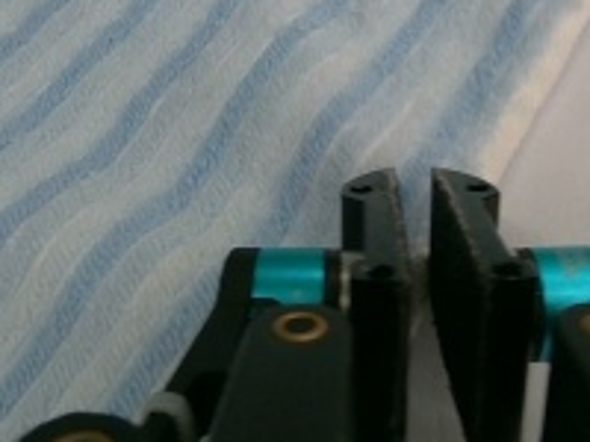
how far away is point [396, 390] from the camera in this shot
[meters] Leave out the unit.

0.075

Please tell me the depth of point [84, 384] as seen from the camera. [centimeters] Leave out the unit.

11.0

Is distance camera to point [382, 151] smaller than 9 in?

Yes.

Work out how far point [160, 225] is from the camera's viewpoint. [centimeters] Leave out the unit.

12.2

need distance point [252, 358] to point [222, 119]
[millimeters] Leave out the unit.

77

